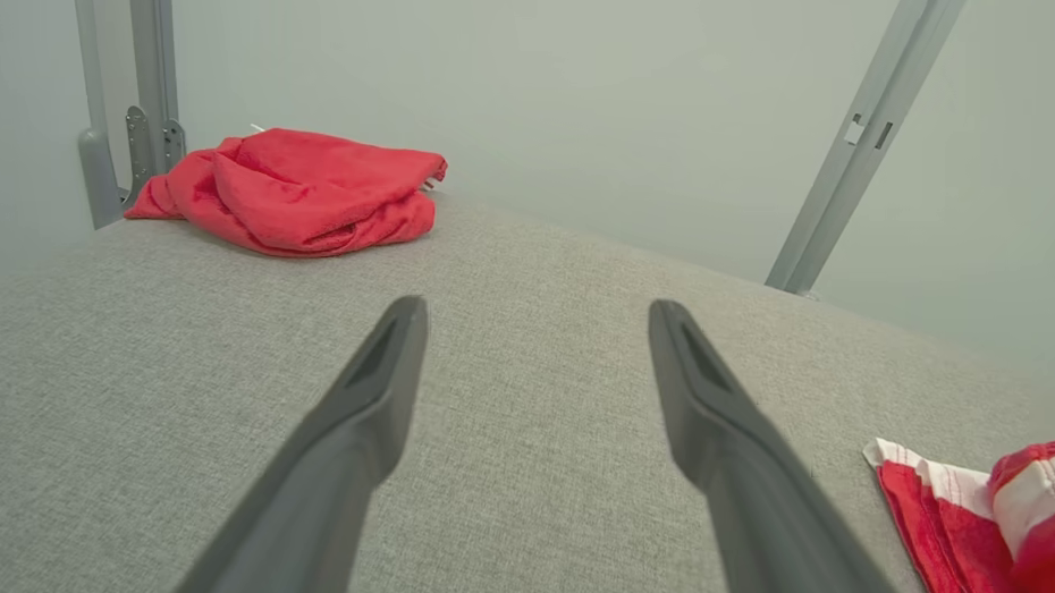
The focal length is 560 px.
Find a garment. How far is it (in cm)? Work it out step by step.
Pixel: (296, 193)
Edge pixels: (169, 172), (433, 218)
Apparent size = sqrt((433 - 169)^2 + (218 - 172)^2) = 268 px
True size ≈ 18.7 cm
Depth = focal length * true size / apparent size = 560 * 18.7 / 268 = 39.1 cm
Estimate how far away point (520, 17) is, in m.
0.722
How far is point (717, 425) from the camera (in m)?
0.076
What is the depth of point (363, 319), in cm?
32.5
